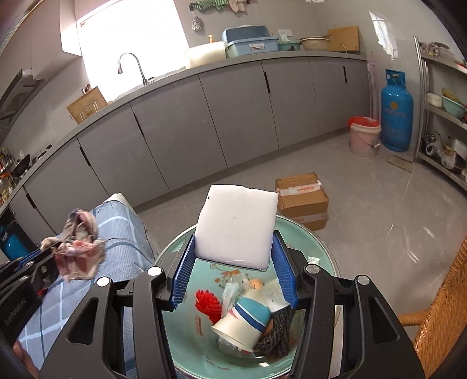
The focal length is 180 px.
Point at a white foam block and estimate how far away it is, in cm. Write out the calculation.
Pixel: (236, 227)
Endpoints: (198, 218), (272, 232)
Apparent size = sqrt((272 - 198)^2 + (232 - 218)^2) = 75 px
Real size ≈ 5.0 cm
Distance from the camera = focal length * real size / apparent size = 180 * 5.0 / 75 = 12.0 cm
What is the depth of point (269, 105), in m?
1.076
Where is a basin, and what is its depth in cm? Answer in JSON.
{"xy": [327, 256], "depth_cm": 15.8}
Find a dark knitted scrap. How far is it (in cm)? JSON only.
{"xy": [277, 332], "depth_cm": 18.2}
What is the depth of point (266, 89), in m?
1.012
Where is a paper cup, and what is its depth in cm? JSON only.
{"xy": [245, 321], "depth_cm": 19.1}
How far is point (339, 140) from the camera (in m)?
1.337
